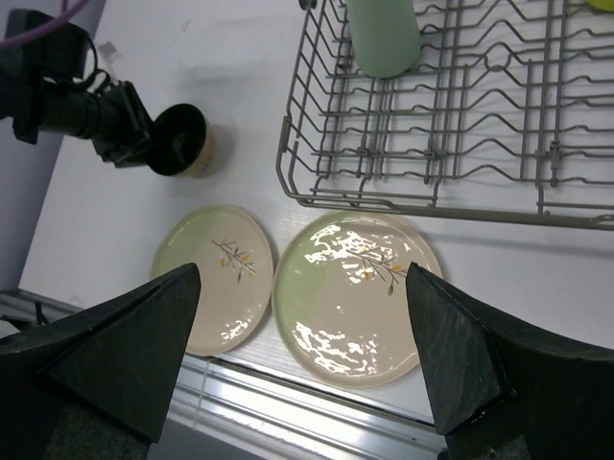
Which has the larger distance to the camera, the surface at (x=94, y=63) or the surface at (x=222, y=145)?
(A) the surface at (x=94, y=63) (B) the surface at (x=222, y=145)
B
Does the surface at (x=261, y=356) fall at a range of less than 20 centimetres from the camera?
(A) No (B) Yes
A
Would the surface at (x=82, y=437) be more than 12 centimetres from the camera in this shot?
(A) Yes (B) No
B
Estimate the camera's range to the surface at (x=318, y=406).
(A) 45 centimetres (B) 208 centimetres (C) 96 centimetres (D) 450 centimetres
A
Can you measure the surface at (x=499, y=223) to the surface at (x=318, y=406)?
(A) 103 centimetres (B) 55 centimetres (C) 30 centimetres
C
